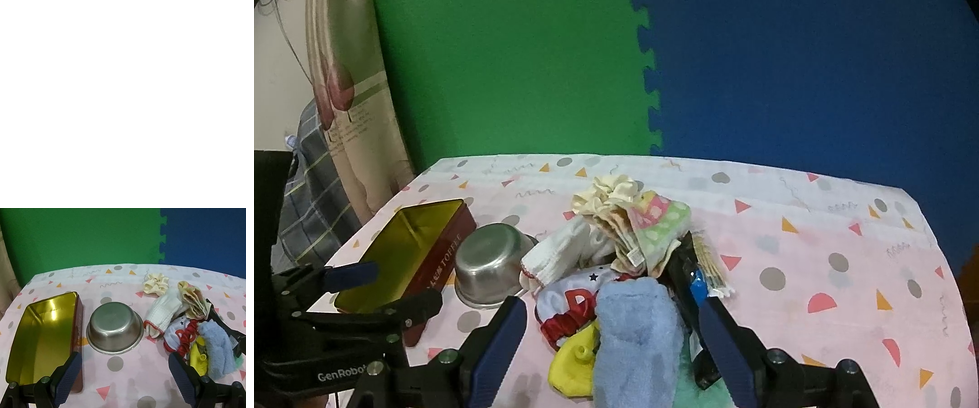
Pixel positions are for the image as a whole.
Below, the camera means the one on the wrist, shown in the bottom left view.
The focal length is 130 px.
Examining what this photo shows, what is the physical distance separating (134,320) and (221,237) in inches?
18.44

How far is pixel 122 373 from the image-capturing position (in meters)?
0.21

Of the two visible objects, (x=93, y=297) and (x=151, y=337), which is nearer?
(x=151, y=337)

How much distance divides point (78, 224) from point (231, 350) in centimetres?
58.3

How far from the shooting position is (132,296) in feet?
1.14

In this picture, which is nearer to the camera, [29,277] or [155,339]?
[155,339]

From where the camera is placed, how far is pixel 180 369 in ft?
0.27

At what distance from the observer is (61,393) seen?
0.211ft

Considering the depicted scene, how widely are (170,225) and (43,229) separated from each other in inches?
20.12

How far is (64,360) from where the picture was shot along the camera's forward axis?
232mm

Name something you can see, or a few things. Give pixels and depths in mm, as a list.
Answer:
- steel bowl [114,327]: 235 mm
- gold tin [43,335]: 281 mm

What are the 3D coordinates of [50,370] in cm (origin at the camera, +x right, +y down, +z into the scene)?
(-15.7, 12.9, 21.6)

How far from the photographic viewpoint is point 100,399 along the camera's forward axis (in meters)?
0.17

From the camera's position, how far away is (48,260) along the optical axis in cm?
50.1

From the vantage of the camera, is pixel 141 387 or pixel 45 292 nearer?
pixel 141 387

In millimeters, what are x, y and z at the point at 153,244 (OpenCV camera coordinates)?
(110, -238, 427)

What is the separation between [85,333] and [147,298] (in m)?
0.18

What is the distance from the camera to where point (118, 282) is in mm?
401
